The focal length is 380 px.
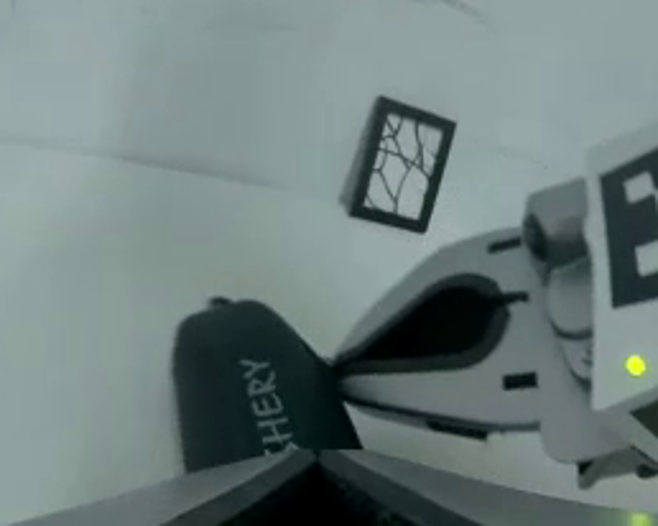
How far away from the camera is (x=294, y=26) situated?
1.280 feet

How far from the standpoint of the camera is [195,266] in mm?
301

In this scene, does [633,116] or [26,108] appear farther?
[633,116]

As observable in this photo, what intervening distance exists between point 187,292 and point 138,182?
187 mm

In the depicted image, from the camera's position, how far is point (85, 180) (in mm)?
356

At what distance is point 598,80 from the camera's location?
0.50m

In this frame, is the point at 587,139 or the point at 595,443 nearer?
the point at 595,443

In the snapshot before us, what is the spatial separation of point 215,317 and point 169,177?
317 mm

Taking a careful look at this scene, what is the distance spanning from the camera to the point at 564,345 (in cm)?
11.7

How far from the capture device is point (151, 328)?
0.23 metres

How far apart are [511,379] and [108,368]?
203 millimetres

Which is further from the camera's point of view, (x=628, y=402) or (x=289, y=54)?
(x=289, y=54)

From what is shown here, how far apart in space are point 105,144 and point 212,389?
0.40 metres

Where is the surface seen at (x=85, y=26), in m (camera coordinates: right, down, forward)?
(-0.261, -0.259, 0.333)

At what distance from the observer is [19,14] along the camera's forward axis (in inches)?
11.90

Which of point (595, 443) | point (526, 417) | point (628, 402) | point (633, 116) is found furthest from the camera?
point (633, 116)

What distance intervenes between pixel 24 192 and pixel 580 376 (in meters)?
0.43

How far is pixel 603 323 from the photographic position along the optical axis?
8.9 centimetres

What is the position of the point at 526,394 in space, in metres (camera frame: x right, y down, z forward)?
(0.069, 0.045, 0.123)

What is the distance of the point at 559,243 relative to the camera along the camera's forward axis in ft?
0.40

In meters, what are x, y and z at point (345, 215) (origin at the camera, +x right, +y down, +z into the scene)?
(0.021, -0.060, 0.484)

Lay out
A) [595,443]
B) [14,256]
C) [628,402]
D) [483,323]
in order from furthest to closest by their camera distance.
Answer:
1. [14,256]
2. [483,323]
3. [595,443]
4. [628,402]

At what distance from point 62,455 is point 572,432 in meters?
0.21
